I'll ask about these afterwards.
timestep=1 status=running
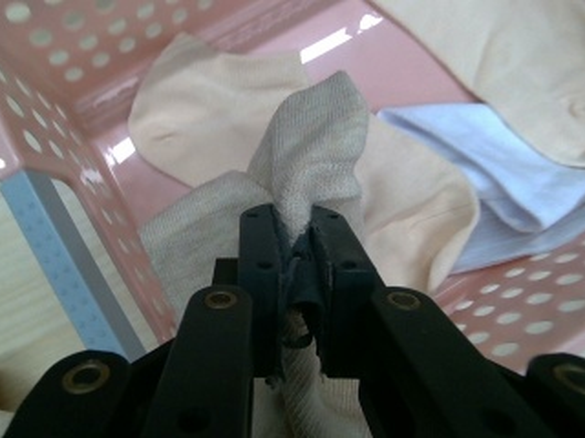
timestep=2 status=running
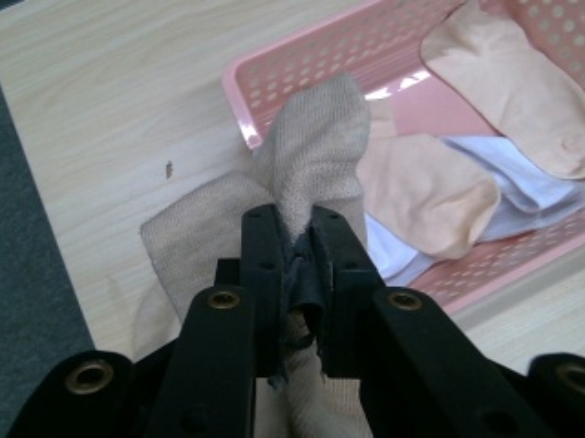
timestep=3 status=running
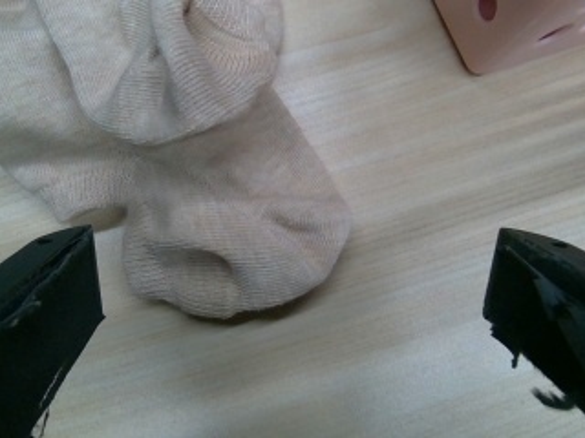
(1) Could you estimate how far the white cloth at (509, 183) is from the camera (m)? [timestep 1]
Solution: About 0.190 meters.
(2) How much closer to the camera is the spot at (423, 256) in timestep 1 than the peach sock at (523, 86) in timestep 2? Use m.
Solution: 0.170 meters.
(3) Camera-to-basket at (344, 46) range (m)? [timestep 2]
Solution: About 0.318 meters.
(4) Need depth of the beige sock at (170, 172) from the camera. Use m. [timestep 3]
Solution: About 0.130 meters.
